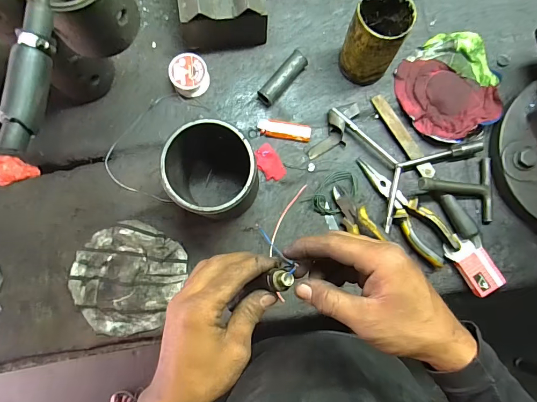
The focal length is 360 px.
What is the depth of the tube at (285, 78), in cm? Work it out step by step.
Edge pixels: (303, 55), (261, 102)
Physical span across the line of sight ≈ 9.6 cm
Apparent span = √((303 − 261)² + (102 − 55)²) = 63 px
Depth = focal length × physical span ÷ apparent span = 360 × 9.6 ÷ 63 = 54.9 cm
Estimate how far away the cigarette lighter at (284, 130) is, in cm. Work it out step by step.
Edge pixels: (257, 126), (311, 135)
Physical span across the line of sight ≈ 8.4 cm
Apparent span = √((311 − 257)² + (135 − 126)²) = 55 px
Depth = focal length × physical span ÷ apparent span = 360 × 8.4 ÷ 55 = 55.0 cm
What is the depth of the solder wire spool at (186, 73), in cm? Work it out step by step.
Edge pixels: (188, 52), (188, 99)
Physical span across the line of sight ≈ 7.0 cm
Apparent span = 99 − 52 = 47 px
Depth = focal length × physical span ÷ apparent span = 360 × 7.0 ÷ 47 = 53.6 cm
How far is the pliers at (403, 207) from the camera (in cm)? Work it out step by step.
Edge pixels: (365, 161), (456, 248)
Physical span across the line of sight ≈ 18.5 cm
Apparent span = √((456 − 365)² + (248 − 161)²) = 126 px
Depth = focal length × physical span ÷ apparent span = 360 × 18.5 ÷ 126 = 52.9 cm
